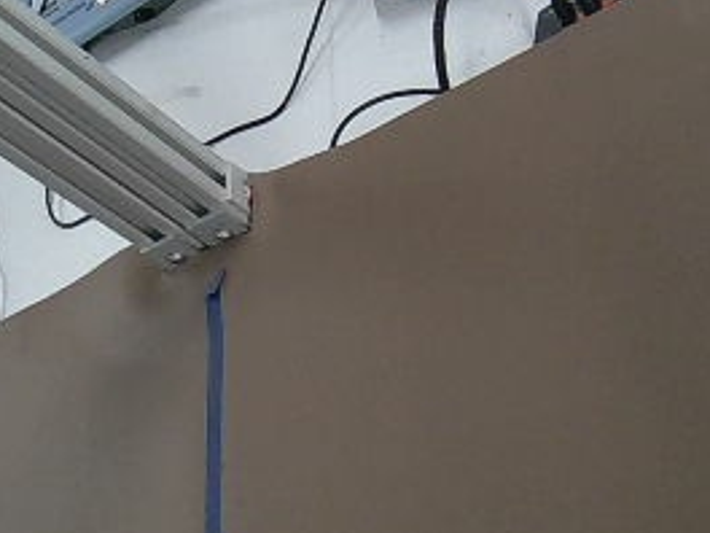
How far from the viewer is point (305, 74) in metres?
0.870

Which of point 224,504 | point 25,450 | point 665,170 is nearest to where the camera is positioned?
point 665,170

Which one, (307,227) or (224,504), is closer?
(224,504)

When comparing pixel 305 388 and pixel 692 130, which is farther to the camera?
pixel 305 388

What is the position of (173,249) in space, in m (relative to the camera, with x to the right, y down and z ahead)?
(-0.098, -0.010, 0.668)

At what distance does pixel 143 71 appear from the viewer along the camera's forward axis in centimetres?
99.8

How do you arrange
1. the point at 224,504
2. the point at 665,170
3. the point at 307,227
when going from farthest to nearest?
the point at 307,227
the point at 224,504
the point at 665,170

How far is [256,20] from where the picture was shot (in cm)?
93.4

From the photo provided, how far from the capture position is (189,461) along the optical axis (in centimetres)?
61.2

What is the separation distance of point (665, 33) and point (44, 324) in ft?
1.280

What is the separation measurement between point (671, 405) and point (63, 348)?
14.86 inches

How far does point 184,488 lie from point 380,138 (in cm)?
20.0

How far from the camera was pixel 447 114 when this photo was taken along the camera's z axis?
613mm

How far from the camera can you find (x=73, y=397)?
691 mm

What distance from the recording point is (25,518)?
0.668 meters

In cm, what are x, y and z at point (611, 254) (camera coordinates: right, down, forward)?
(10.4, -0.4, 52.0)

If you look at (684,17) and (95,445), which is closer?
(684,17)

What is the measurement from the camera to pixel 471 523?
499 millimetres

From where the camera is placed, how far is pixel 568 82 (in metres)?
0.577

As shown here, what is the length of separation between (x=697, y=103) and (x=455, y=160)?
0.376ft

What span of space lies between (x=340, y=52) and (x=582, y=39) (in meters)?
0.300

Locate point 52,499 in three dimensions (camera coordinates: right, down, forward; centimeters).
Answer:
(-16.6, 12.7, 66.3)

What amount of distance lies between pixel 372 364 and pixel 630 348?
0.125 metres
